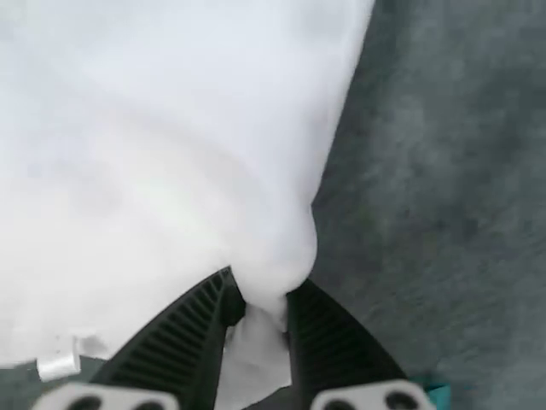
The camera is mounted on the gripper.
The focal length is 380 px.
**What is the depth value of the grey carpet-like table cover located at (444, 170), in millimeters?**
about 162 mm

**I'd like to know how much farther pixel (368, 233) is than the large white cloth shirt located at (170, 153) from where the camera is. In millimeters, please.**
about 38 mm

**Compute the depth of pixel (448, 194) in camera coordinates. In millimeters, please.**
about 167 mm

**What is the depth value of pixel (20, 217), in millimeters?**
about 130 mm

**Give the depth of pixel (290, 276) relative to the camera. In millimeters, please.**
about 115 mm

